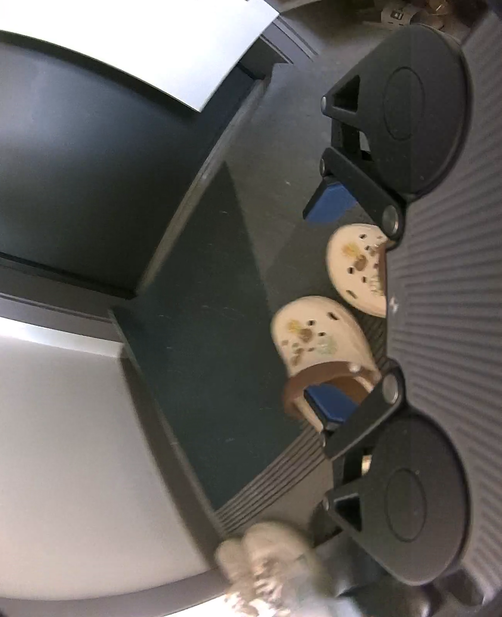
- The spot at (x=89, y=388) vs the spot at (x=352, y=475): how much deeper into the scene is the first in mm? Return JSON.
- {"value_mm": 539}
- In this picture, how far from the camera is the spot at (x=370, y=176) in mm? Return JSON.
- {"value_mm": 67}
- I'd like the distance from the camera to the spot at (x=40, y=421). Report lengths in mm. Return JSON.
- {"value_mm": 446}
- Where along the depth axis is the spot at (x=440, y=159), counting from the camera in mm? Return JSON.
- {"value_mm": 42}
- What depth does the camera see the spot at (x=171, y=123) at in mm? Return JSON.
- {"value_mm": 641}
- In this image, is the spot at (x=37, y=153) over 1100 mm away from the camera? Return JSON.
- {"value": false}
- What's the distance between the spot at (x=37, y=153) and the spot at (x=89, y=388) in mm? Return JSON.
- {"value_mm": 621}
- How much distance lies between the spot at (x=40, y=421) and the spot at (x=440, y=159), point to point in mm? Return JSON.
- {"value_mm": 688}
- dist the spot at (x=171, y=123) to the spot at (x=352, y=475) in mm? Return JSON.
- {"value_mm": 815}
